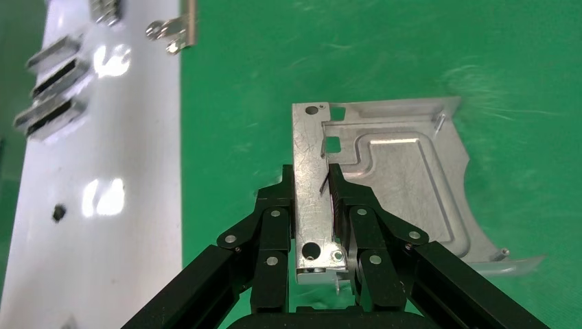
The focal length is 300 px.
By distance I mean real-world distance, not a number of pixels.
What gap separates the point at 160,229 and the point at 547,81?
0.448 m

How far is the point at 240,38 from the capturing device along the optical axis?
30.8 centimetres

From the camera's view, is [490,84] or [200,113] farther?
[200,113]

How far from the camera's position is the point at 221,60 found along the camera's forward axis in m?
0.309

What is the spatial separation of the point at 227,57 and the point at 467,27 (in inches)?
8.54

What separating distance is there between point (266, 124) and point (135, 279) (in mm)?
320

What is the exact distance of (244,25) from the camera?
311 mm

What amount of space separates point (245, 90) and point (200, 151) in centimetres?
7.4

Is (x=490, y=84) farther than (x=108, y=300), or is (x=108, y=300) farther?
(x=108, y=300)

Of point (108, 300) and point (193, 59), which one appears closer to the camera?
point (193, 59)

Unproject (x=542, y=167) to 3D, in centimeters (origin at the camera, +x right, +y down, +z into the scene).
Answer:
(15.9, 0.0, 18.7)

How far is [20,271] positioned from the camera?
0.525 metres

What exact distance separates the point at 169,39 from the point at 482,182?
1.114 feet

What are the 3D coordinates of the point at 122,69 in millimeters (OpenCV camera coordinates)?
(-310, -181, 542)

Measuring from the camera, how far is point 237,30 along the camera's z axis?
1.025 ft

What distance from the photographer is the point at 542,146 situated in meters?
0.191

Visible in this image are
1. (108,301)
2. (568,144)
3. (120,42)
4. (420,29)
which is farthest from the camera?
(120,42)

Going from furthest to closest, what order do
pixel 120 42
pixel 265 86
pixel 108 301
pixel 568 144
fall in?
pixel 120 42 > pixel 108 301 > pixel 265 86 > pixel 568 144

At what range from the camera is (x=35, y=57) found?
0.624 m

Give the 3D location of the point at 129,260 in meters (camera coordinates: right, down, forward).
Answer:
(-0.237, 0.134, 0.433)

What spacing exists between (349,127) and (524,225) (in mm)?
125

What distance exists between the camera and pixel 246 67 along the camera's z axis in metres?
0.295

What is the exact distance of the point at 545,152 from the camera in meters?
0.189
